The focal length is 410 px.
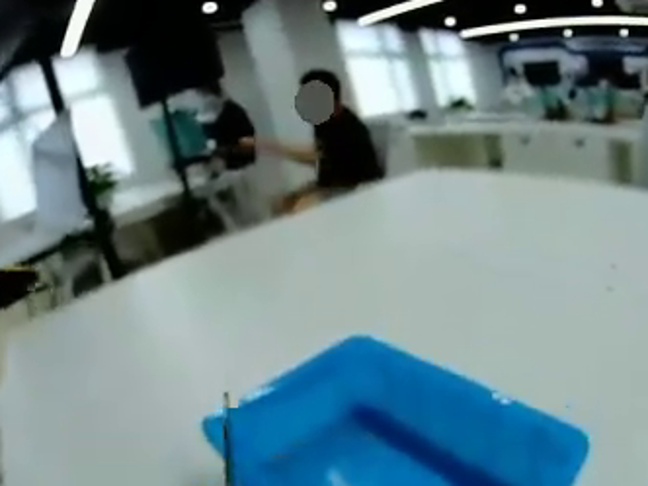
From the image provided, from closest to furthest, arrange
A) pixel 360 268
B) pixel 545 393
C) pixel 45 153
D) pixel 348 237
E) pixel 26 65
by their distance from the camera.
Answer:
pixel 545 393 < pixel 360 268 < pixel 348 237 < pixel 45 153 < pixel 26 65

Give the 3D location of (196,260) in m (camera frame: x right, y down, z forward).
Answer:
(-0.229, 0.030, 0.719)

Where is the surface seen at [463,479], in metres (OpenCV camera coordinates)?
(0.085, 0.125, 0.195)

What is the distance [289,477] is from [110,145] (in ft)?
13.17

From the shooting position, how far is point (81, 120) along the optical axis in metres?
3.33

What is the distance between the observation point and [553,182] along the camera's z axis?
2.884ft

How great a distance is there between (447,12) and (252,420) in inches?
252.37

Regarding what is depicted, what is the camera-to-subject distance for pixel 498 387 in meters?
0.27

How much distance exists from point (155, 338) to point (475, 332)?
1.128ft

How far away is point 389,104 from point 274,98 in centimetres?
184.8

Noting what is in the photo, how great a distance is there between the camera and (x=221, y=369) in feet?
1.16

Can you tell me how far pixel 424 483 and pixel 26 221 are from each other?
3.96 m

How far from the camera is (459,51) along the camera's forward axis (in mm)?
5635

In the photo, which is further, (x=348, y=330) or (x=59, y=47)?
(x=59, y=47)

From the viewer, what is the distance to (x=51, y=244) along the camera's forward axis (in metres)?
0.65

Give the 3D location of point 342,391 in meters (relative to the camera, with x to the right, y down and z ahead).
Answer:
(0.015, 0.097, 0.261)

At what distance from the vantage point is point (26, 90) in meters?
2.95

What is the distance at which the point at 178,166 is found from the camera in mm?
1748

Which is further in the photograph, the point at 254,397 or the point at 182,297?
the point at 182,297

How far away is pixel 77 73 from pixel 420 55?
453.9 centimetres

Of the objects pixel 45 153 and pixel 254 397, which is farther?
pixel 45 153

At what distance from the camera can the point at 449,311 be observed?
1.294 ft

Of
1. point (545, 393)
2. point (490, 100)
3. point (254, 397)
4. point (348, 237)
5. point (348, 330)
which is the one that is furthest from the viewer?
point (490, 100)
